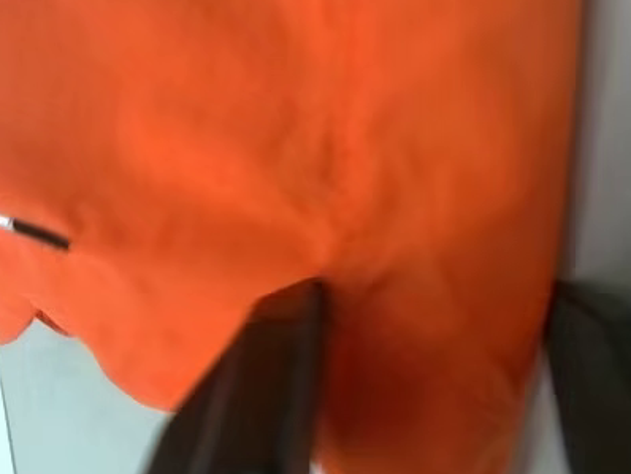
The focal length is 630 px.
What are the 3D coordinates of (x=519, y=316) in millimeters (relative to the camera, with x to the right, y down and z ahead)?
(29, 11, 88)

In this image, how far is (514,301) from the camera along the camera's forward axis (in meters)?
0.09

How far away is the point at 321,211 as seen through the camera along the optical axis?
0.10m

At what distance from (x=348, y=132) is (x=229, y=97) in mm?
25

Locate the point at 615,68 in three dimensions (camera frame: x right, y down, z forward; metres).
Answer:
(0.041, -0.023, 0.084)

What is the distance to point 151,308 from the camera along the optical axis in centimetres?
13.5

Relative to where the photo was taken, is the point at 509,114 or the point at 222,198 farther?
the point at 222,198

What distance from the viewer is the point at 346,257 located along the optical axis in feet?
0.31

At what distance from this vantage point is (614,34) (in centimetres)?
8.3

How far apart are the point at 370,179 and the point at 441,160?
11mm

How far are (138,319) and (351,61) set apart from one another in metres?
0.08

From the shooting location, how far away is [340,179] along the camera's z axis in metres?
0.10

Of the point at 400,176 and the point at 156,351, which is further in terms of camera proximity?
the point at 156,351

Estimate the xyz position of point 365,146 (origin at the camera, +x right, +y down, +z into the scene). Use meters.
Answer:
(0.007, -0.013, 0.090)

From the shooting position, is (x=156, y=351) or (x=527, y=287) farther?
(x=156, y=351)

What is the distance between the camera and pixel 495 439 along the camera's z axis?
91 millimetres

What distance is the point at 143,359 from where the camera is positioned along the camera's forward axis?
0.15m

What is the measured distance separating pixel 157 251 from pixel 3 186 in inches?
1.85

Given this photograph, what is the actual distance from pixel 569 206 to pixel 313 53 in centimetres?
4.5

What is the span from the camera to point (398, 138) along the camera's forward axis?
0.09 metres
